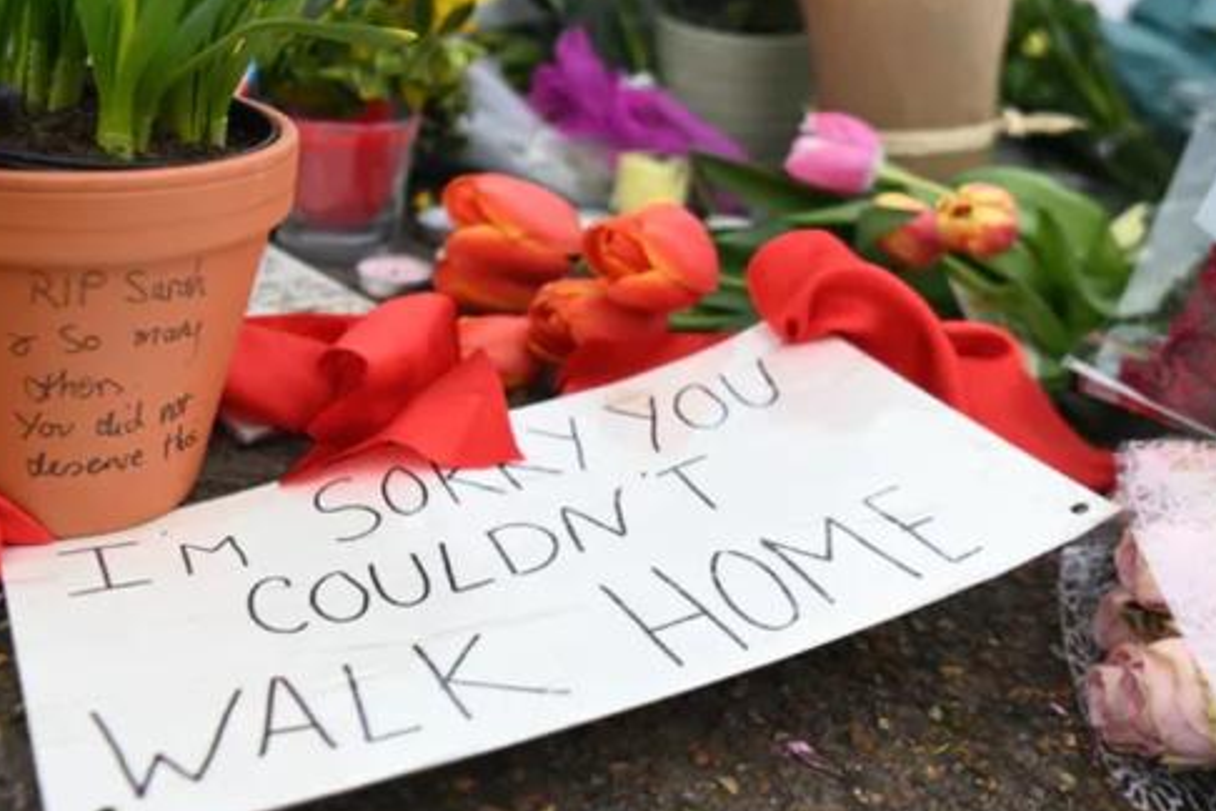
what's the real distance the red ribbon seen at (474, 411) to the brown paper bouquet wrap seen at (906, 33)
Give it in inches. Roughly 17.1 inches.
